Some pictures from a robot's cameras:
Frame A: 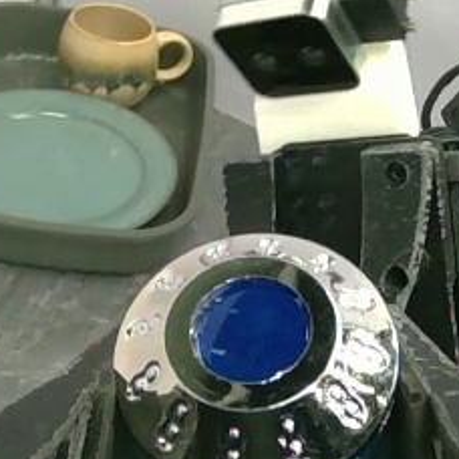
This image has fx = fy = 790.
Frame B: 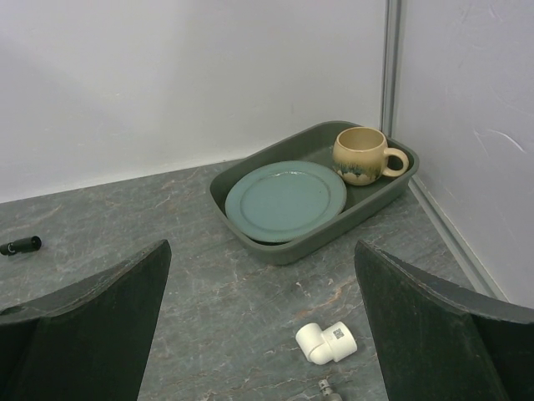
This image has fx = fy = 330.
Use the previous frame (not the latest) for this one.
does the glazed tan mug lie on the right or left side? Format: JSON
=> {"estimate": "left"}
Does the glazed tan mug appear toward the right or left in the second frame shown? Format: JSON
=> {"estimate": "right"}
